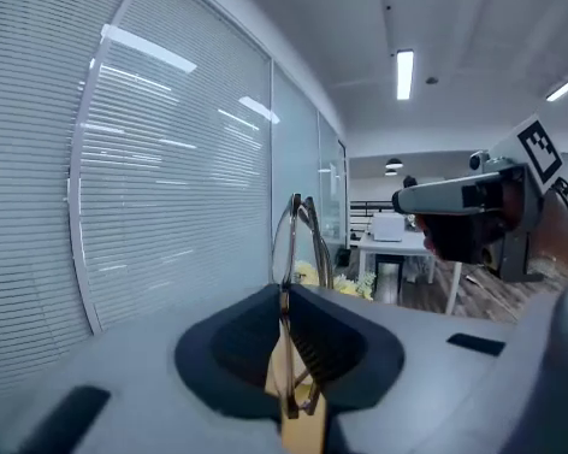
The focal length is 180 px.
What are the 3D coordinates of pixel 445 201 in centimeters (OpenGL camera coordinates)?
(14.5, 1.7, -13.1)

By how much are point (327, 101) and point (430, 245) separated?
3.061 metres

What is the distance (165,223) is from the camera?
661 millimetres

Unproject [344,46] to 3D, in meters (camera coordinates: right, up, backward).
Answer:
(0.903, 2.534, -1.754)

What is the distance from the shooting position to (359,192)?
17.979 feet

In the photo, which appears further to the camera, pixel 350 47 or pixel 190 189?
pixel 350 47

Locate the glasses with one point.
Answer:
(290, 231)

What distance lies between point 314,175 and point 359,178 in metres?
4.047

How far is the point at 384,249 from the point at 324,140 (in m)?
1.643

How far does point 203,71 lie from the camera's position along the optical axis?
0.670 metres

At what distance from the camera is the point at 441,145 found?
2751 millimetres

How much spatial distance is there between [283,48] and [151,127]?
1613mm

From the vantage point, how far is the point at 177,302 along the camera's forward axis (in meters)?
0.726

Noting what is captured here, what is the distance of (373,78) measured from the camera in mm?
2269

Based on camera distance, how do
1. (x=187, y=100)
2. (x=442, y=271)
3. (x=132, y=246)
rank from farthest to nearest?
(x=442, y=271) > (x=187, y=100) > (x=132, y=246)

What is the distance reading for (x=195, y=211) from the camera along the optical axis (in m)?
0.779

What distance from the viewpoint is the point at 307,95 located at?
1747mm

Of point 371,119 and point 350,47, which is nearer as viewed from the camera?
point 350,47
